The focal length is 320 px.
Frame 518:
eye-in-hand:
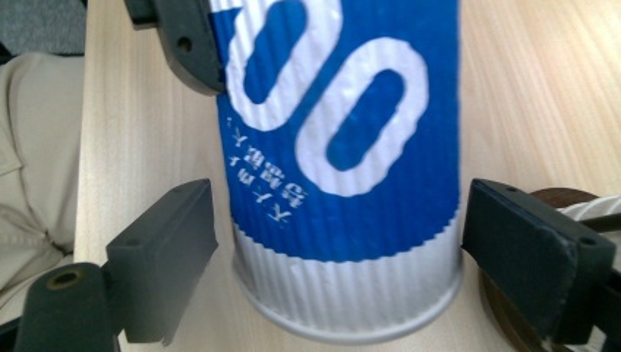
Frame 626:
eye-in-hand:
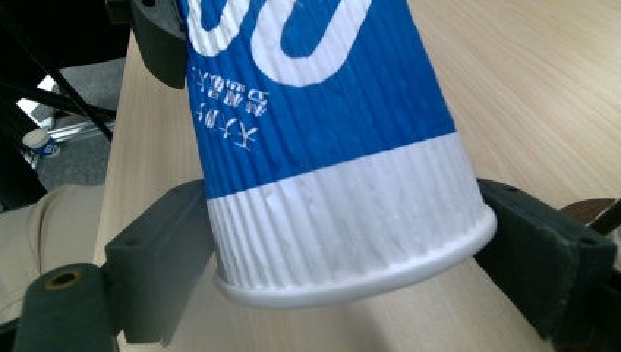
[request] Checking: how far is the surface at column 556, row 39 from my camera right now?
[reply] roughly 0.289 m
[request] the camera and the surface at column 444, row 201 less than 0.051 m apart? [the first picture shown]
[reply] no
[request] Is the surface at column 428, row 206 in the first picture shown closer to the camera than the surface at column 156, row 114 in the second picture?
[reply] yes
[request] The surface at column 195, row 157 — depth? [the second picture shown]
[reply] roughly 0.237 m
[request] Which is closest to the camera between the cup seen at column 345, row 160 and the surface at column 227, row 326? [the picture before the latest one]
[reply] the cup seen at column 345, row 160
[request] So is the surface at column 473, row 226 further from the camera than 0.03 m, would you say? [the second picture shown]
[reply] yes
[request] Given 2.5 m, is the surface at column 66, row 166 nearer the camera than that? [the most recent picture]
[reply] yes
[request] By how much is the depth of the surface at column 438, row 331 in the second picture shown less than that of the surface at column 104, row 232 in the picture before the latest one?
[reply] 0.026 m
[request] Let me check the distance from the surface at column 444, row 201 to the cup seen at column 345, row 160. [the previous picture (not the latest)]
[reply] roughly 0.031 m
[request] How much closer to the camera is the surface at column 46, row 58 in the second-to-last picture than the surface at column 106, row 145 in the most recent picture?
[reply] 0.911 m
